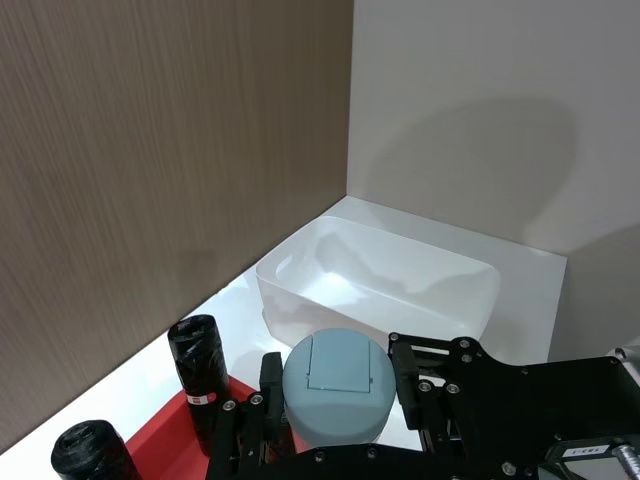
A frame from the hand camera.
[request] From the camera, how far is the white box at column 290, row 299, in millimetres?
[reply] 507 millimetres
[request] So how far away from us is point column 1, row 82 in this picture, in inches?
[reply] 13.5 inches
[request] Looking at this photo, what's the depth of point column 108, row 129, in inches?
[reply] 17.1 inches
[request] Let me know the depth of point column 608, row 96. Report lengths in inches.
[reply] 23.9 inches
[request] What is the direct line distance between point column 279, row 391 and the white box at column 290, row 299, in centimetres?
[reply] 34.1 centimetres
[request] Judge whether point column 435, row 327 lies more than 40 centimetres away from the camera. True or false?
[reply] True
